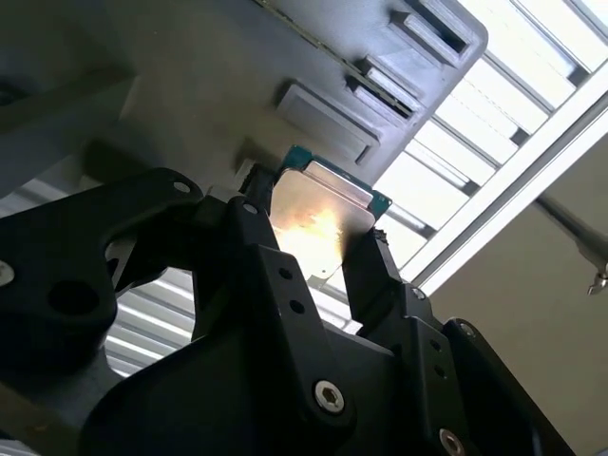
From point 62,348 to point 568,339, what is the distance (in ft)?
5.707

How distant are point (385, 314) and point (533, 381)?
6.053ft

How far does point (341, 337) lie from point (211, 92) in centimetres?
16.1

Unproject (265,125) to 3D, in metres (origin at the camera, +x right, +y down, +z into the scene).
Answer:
(-0.021, -0.057, 0.210)

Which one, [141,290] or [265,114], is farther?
[141,290]

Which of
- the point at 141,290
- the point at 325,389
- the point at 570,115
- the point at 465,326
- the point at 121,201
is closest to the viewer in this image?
the point at 325,389

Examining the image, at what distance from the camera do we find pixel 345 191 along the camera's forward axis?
13.8 cm

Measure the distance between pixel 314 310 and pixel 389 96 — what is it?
136mm

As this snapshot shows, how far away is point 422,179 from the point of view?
23.7 centimetres

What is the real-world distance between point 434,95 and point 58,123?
176 millimetres

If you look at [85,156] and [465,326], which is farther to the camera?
[85,156]

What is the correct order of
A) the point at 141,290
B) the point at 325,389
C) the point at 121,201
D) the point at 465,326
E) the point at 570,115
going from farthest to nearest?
the point at 141,290, the point at 570,115, the point at 465,326, the point at 121,201, the point at 325,389

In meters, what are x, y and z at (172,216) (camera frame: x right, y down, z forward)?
(-0.034, -0.003, 0.099)

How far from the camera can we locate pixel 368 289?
0.133m

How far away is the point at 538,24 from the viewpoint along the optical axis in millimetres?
192

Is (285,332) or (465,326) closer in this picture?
(285,332)

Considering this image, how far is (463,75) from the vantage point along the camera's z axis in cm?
19.6

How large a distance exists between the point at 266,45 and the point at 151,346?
9.99 inches

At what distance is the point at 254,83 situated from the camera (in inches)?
7.81

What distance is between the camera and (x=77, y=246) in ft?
0.231

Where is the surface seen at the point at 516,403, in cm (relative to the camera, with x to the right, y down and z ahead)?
(5.1, 4.2, 8.8)

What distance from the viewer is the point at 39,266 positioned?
0.063 m

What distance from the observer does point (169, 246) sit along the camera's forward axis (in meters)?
0.100
